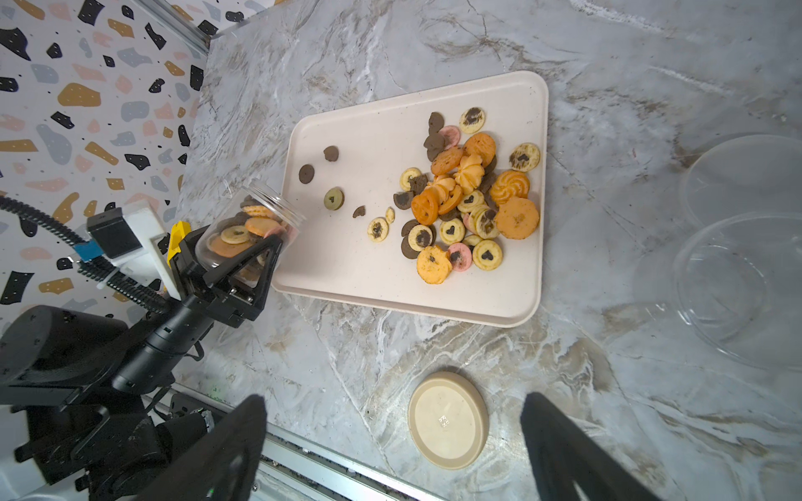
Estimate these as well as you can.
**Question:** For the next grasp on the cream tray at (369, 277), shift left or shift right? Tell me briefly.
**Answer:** Left, that's it.

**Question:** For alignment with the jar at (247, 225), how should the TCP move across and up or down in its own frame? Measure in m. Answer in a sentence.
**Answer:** The gripper should go 0.165 meters left and 0.029 meters down.

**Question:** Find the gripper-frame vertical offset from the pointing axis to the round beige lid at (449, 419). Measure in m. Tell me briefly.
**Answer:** 0.183 meters down.

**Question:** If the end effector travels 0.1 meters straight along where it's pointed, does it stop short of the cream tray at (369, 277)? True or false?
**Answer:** True

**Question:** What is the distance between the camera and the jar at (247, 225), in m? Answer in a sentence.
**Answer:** That's 0.309 meters.

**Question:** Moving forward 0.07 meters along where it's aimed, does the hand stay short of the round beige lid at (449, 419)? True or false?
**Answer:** True

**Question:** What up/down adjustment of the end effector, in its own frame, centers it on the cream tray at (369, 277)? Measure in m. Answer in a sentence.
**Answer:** Go 0.109 meters down.

